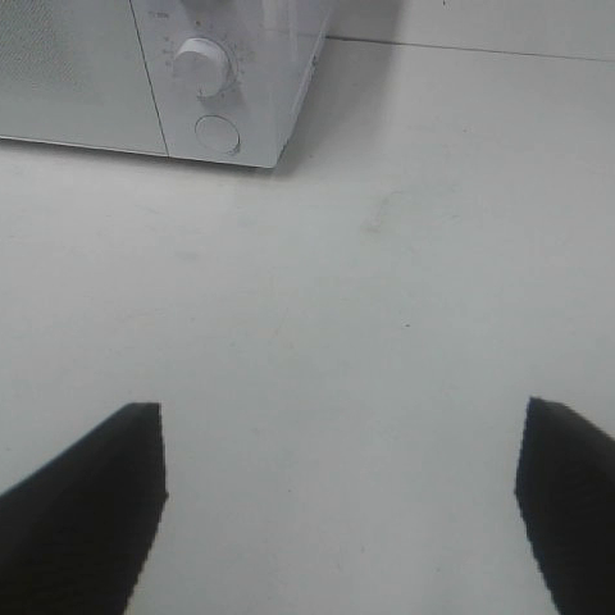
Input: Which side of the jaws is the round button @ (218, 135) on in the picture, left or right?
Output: left
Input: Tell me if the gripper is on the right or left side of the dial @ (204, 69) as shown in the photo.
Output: right
